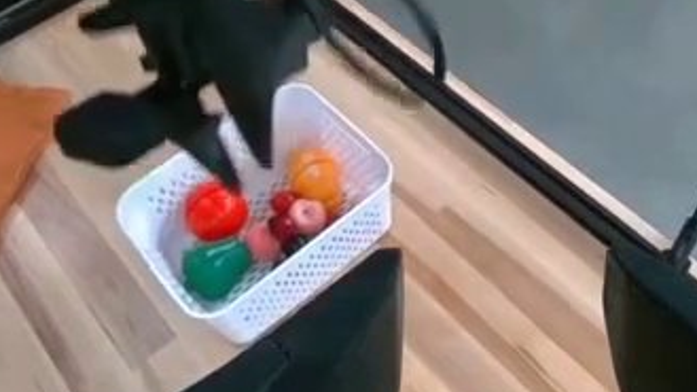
[request] what depth is the point at (380, 100) at
Report lengths in inches.
[reply] 28.0 inches
[request] How much greater is the camera distance to the point at (634, 39) than to the point at (488, 130) in inches?
[reply] 46.6 inches
[request] Tell me the distance between the point at (458, 212) and the point at (634, 39). Report lengths in inches.
[reply] 58.4 inches
[request] Assess if the point at (111, 244) is at a larger distance from the camera than the point at (511, 348). Yes or no?
[reply] yes
[request] Length of the straight line joining the point at (488, 130) and the point at (212, 333) in inches?
[reply] 12.3 inches
[request] Along the viewing direction, how far away is the point at (212, 333) in inches?
[reply] 23.8 inches
[request] Depth of the point at (458, 212) from the viewer in inches?
[reply] 24.7 inches
